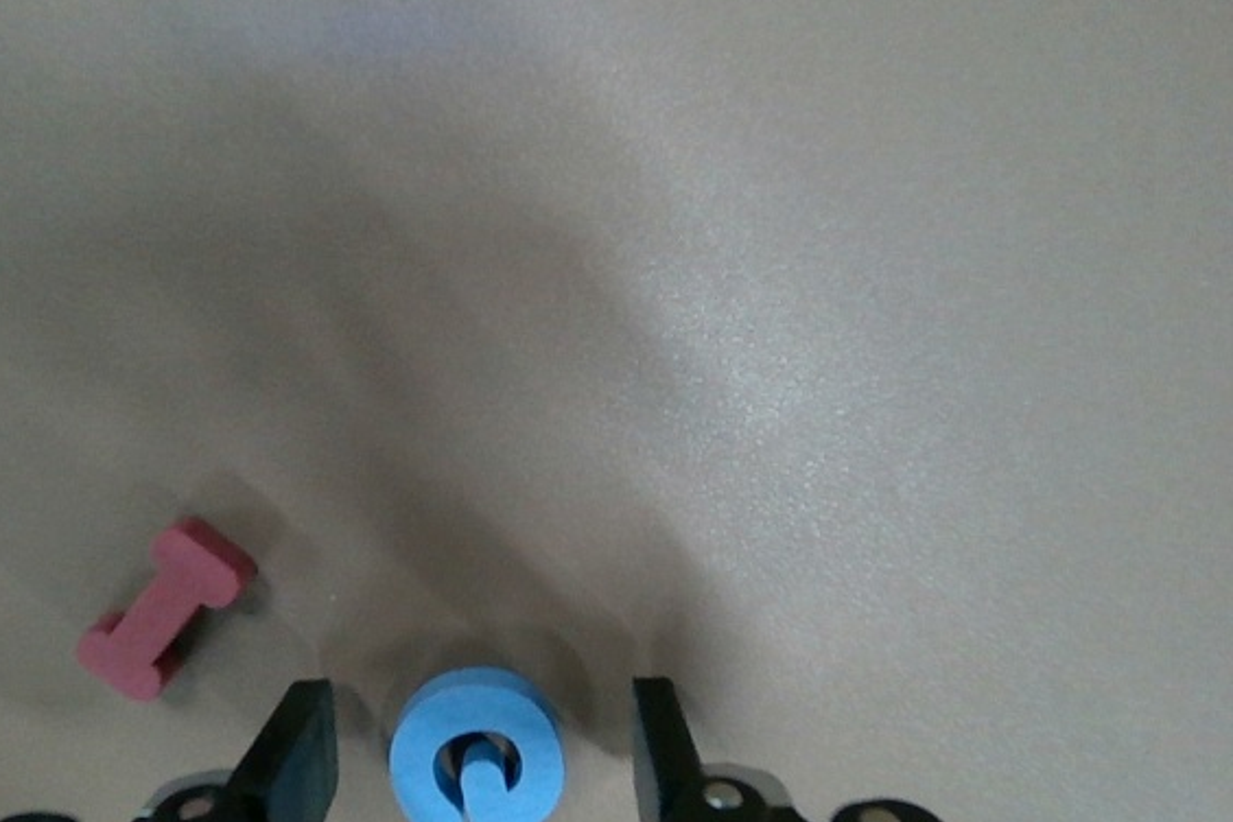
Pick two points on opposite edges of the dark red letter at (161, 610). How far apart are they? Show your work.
Real size ≈ 3.3 cm
Opposite edges: (103, 681), (224, 536)
Size in the image = √((224 − 103)² + (681 − 536)²) = 189 px
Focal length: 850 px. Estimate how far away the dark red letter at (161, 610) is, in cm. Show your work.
Depth = focal length × real size / size in the image = 850 × 3.3 / 189 = 14.8 cm
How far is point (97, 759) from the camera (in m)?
0.155
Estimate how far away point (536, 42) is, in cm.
13.6
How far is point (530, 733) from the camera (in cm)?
14.8
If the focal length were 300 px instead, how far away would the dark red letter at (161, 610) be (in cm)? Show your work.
Depth = focal length × real size / size in the image = 300 × 3.3 / 189 = 5.2 cm
